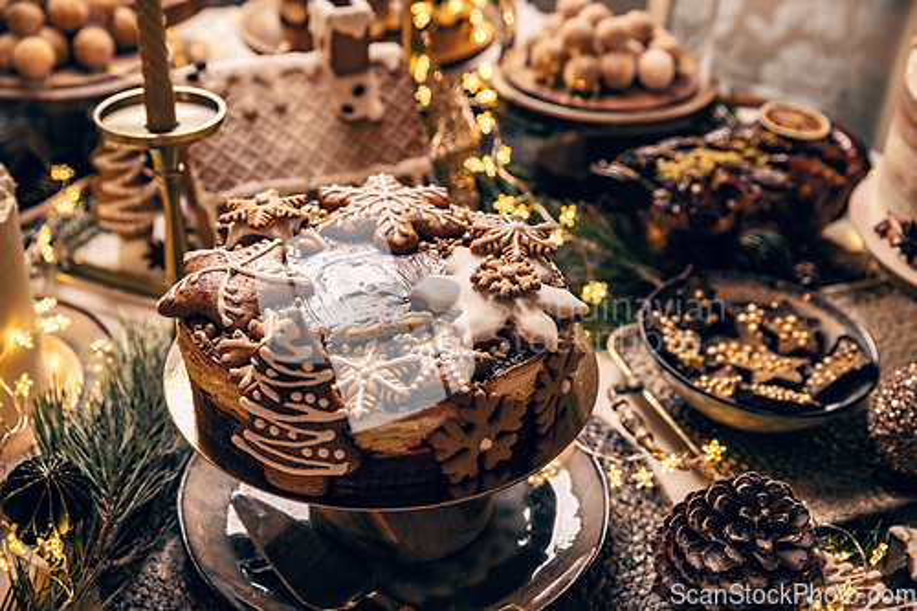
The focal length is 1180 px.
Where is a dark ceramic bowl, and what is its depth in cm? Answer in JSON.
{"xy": [763, 296], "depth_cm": 85.4}
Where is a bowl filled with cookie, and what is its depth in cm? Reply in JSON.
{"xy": [758, 351], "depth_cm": 82.3}
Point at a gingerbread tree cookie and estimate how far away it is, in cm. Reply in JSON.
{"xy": [294, 410], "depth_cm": 58.4}
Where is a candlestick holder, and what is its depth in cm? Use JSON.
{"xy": [164, 151], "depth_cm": 71.9}
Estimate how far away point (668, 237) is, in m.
0.888
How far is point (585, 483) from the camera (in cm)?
73.7
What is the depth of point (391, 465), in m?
0.601
